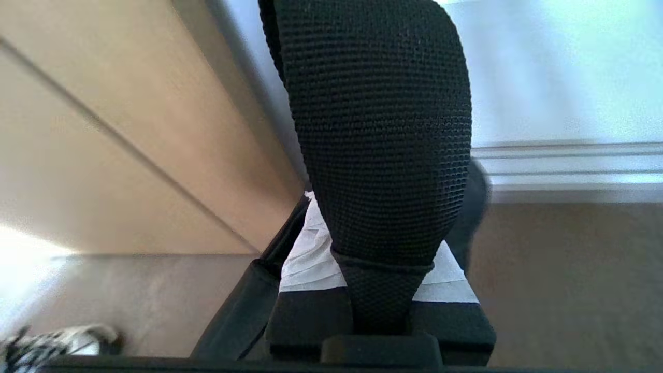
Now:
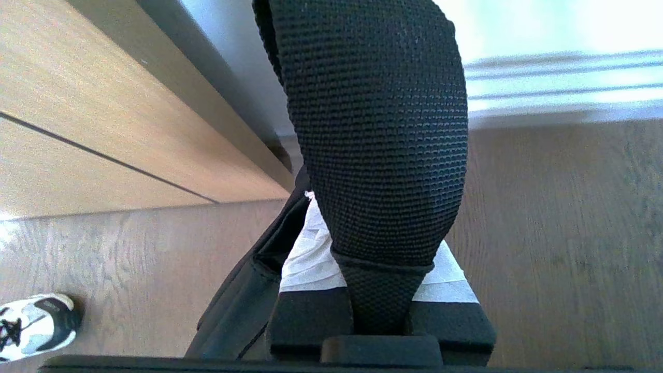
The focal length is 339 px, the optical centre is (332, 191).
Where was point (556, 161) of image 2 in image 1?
[575, 236]
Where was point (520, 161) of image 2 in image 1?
[539, 234]
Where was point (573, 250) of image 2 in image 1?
[599, 325]
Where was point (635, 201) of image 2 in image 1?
[662, 281]
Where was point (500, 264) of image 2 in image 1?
[523, 333]
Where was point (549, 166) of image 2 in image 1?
[568, 240]
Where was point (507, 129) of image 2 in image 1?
[525, 205]
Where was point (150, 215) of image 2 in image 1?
[198, 260]
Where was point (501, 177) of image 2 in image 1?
[521, 248]
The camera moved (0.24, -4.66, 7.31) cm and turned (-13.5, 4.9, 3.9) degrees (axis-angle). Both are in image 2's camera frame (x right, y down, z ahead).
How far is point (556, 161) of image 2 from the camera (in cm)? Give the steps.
In image 1: (575, 236)
Lens distortion: small
With the camera's turn undone = (575, 236) rotated by (13.5, -4.9, -3.9) degrees = (534, 141)
Disparity in x = 534 - 556 = -22 px
Pixels from centre = 534 - 332 = 202 px
Depth = (focal length * move right - pixels from centre * move ahead) / disparity = (339 * 0.24 - 202 * 7.31) / (-22) = (81.36 - 1476.62) / (-22) = -1395.26 / (-22) = 63.4 cm
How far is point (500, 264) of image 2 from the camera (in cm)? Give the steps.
In image 1: (523, 333)
Lens distortion: small
With the camera's turn undone = (523, 333) rotated by (13.5, -4.9, -3.9) degrees = (482, 232)
Disparity in y = 232 - 264 = -32 px
Pixels from centre = 232 - 191 = 41 px
Depth = (focal length * move down - pixels from centre * move ahead) / disparity = (339 * (-4.66) - 41 * 7.31) / (-32) = (-1579.74 - 299.71) / (-32) = -1879.45 / (-32) = 58.7 cm
